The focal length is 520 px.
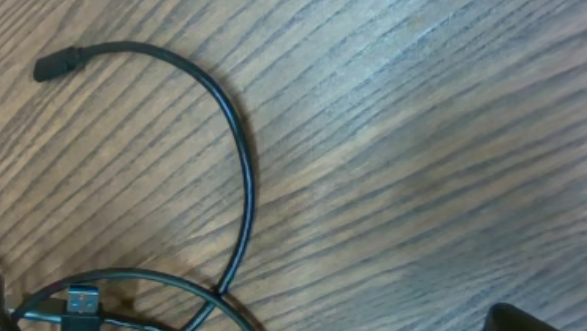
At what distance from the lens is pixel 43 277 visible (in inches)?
9.69

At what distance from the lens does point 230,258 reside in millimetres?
220

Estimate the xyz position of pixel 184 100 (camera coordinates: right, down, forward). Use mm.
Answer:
(-47, -28, 217)

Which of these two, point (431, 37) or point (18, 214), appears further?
point (18, 214)

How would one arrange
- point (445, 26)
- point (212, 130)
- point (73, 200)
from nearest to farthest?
point (445, 26), point (212, 130), point (73, 200)

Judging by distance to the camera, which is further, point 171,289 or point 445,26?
point 171,289

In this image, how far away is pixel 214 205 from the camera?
8.66 inches

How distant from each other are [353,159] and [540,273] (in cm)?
7.6

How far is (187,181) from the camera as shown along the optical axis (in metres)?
0.22

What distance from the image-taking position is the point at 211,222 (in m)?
0.22

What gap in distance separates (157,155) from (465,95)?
0.13 meters

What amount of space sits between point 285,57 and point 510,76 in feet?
0.27

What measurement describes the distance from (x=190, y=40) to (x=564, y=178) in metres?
0.15

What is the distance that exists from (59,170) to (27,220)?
0.109ft

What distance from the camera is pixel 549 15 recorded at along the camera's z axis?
0.18 metres

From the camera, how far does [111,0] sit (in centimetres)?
21.9

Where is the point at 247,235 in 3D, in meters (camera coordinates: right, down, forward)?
(-0.020, 0.029, 0.216)

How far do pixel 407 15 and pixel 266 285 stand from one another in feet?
0.40

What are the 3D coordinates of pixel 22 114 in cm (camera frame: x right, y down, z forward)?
(-13.3, -2.5, 23.7)

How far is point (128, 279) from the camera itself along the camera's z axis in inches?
9.24

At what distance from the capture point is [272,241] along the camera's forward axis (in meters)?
0.22

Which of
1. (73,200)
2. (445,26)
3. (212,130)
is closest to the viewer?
(445,26)

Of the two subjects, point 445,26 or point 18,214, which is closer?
point 445,26
